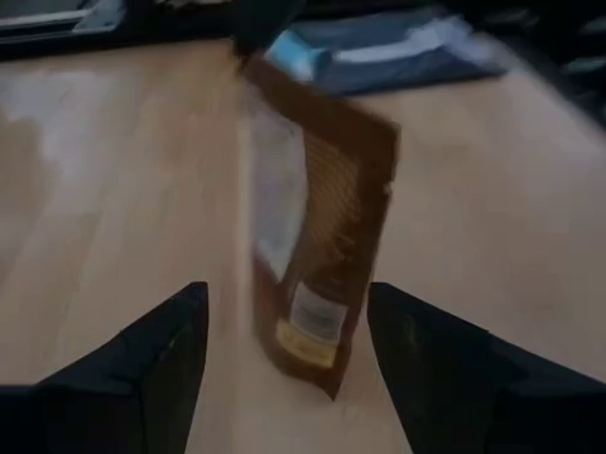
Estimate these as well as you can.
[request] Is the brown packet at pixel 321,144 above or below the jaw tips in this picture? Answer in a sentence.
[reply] The brown packet at pixel 321,144 appears above the jaw tips in the picture.
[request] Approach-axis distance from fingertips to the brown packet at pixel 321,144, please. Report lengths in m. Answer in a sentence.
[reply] The axial distance from the jaws to the brown packet at pixel 321,144 is 0.008 m.
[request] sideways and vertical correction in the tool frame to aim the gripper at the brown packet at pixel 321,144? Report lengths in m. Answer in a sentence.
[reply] It's 0.007 m right and 0.041 m up in the gripper's frame.
